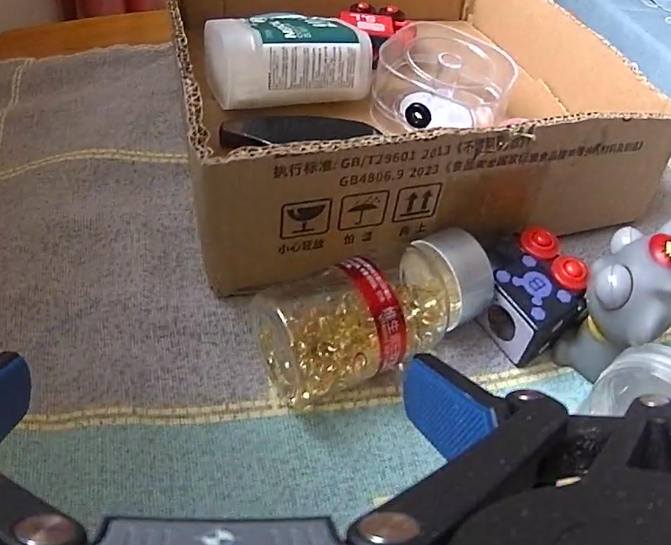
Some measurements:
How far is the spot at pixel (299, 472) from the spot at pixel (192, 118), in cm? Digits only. 13.7
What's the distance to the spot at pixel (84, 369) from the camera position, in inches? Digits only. 8.6
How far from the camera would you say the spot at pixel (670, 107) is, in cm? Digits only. 26.9
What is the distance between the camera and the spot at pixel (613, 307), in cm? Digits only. 21.0
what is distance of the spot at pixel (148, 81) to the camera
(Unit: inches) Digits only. 13.9
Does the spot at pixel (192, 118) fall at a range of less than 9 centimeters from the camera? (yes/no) No.
